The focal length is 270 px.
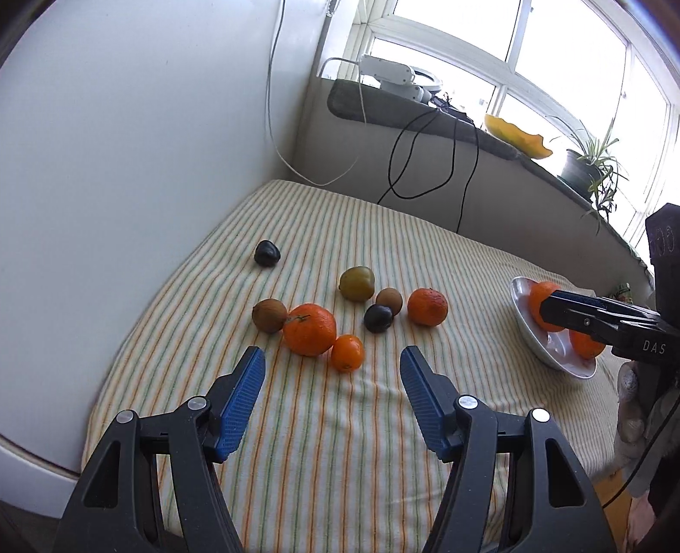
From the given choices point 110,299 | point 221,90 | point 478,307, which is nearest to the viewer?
point 110,299

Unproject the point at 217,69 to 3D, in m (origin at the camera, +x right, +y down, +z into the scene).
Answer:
(-0.104, -0.181, 0.158)

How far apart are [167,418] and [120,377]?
0.115 meters

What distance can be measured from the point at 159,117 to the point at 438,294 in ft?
0.877

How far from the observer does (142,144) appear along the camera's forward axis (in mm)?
119

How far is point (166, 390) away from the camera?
0.433ft

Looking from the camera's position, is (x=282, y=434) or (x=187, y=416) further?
(x=282, y=434)

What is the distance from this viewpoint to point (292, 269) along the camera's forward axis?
0.257 meters

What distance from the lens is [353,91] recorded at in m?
0.426

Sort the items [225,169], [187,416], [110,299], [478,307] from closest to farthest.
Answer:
[187,416] < [110,299] < [225,169] < [478,307]

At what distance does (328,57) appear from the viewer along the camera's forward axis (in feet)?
1.374

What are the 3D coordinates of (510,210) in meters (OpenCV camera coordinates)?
(0.406, -0.157, 0.521)

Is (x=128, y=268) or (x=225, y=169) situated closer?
(x=128, y=268)

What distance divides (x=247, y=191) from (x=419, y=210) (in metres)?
0.368

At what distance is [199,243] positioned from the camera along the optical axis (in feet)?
0.823

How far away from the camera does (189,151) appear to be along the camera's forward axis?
0.178 m

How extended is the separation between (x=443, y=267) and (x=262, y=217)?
0.240m

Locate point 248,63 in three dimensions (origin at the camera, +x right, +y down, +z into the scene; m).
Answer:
(-0.094, -0.226, 0.200)

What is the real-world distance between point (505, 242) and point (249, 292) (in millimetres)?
621

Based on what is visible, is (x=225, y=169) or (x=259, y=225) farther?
(x=259, y=225)

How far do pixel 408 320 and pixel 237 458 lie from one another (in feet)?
0.612

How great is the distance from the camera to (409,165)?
489 mm

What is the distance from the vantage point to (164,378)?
0.138 m
